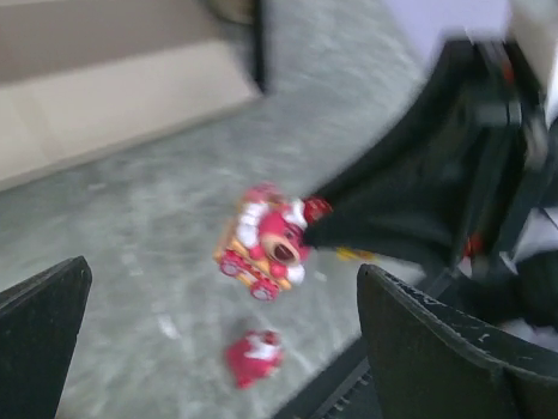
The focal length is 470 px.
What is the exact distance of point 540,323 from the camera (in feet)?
1.703

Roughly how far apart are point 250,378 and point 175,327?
0.077 metres

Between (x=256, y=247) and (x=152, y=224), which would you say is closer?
(x=256, y=247)

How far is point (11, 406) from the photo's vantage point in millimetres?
96

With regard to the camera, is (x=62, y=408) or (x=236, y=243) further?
(x=62, y=408)

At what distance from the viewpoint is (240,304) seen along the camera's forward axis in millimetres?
438

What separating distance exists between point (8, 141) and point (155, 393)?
0.231m

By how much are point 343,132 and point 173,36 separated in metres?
0.244

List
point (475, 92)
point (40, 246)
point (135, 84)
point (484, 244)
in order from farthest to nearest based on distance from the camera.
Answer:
point (135, 84) → point (40, 246) → point (484, 244) → point (475, 92)

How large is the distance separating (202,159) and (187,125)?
0.130 feet

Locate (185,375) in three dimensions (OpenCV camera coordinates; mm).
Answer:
(-79, 139, 385)

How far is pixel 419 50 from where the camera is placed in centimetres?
81.5

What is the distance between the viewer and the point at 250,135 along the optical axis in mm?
522

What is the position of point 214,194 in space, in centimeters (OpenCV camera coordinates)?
(-6.5, -1.5, 46.7)

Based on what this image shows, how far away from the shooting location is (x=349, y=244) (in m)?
0.260

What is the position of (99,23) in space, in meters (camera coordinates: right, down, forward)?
(-0.171, -0.178, 0.436)

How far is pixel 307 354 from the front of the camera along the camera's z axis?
0.458 metres

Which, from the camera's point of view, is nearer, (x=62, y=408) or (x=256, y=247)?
(x=256, y=247)

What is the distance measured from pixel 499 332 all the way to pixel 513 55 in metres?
0.151

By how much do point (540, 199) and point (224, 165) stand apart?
0.326 meters

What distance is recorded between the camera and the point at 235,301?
0.436 metres

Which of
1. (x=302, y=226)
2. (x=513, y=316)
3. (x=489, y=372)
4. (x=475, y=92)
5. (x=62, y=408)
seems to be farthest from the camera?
(x=513, y=316)

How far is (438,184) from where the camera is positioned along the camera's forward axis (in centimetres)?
21.5
